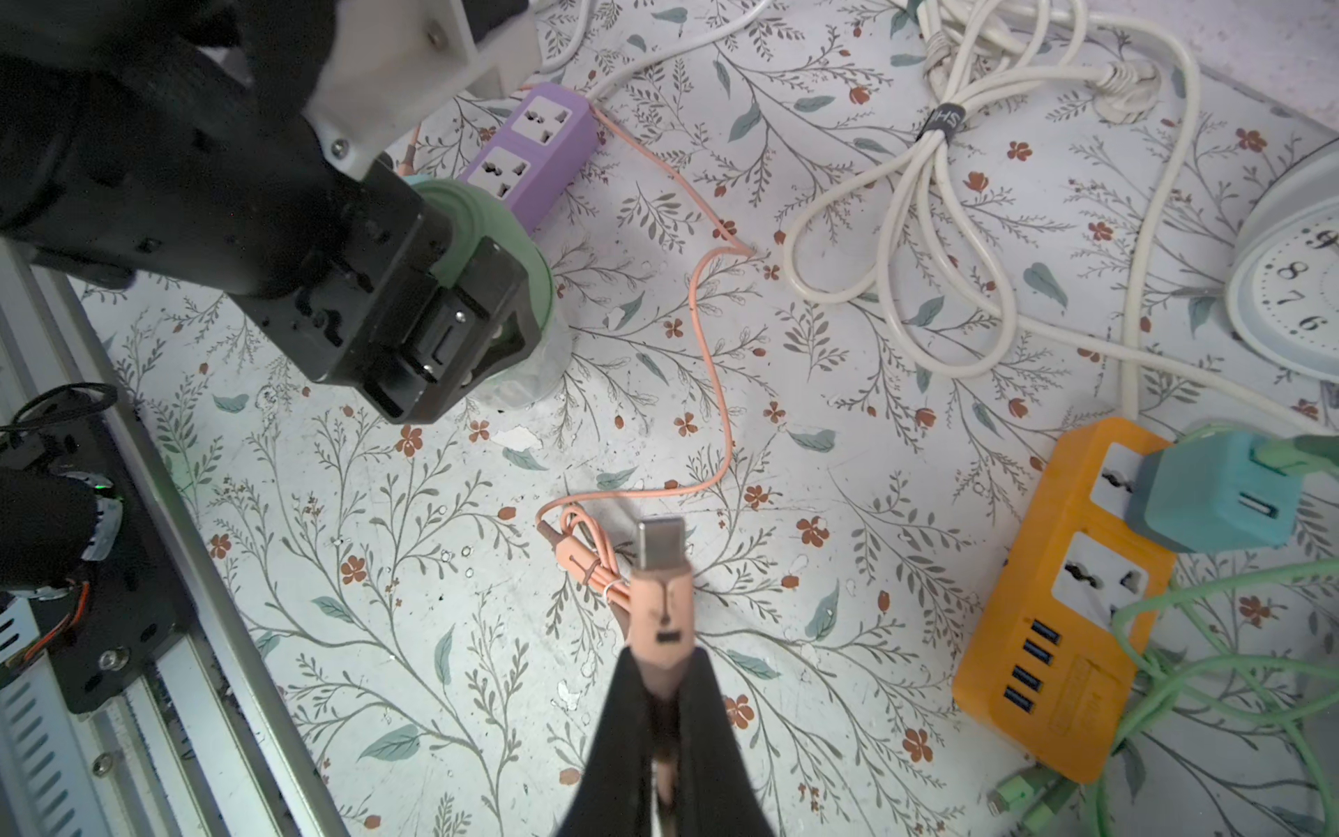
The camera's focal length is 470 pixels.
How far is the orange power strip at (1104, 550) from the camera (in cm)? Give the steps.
True size ~ 15.8 cm
Opposite edges: (1019, 744), (1155, 435)
Apparent size = sqrt((1155 - 1019)**2 + (744 - 435)**2) = 338 px
Distance from the camera = focal length * true size / apparent size = 470 * 15.8 / 338 = 22.0 cm
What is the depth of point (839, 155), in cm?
34.2
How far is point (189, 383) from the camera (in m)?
0.332
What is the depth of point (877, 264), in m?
0.285
